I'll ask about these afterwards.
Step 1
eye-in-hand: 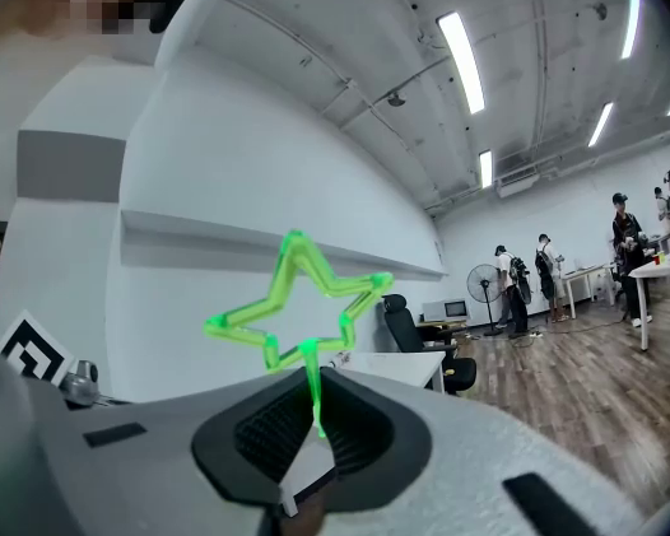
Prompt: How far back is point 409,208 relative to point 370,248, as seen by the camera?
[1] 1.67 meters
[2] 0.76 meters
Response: 1

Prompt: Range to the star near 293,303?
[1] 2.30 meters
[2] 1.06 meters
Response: 2

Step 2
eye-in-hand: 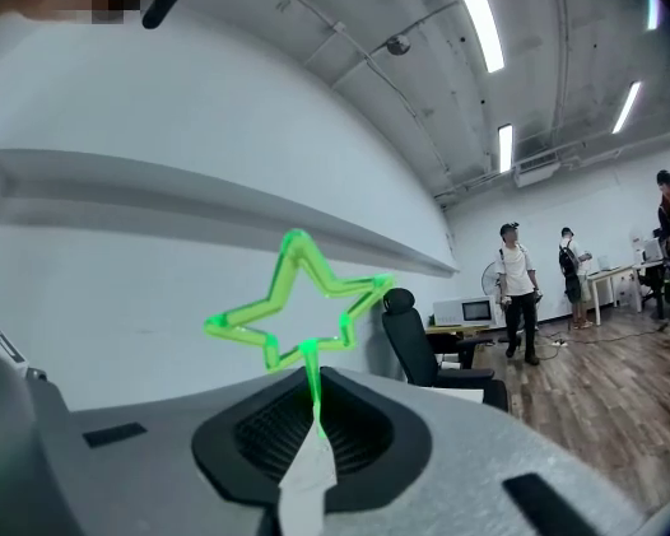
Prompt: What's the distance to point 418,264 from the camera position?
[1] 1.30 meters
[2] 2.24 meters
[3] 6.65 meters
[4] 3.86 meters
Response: 2

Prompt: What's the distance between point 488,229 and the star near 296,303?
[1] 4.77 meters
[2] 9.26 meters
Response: 1

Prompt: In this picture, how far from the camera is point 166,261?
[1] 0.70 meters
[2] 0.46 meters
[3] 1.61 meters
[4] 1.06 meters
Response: 2

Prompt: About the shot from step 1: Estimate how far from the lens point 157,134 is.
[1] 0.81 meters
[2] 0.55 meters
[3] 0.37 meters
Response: 2

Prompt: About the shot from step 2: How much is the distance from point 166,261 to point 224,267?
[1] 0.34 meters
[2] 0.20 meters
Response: 2

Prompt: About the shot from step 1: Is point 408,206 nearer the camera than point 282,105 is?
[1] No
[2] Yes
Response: 1

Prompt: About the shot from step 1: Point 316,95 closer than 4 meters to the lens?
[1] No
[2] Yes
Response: 2

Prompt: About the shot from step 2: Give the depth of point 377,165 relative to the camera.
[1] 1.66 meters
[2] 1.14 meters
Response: 1

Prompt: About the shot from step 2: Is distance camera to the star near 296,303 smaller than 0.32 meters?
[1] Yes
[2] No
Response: 2

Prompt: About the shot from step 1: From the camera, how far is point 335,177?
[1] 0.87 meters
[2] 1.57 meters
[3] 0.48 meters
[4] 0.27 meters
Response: 2

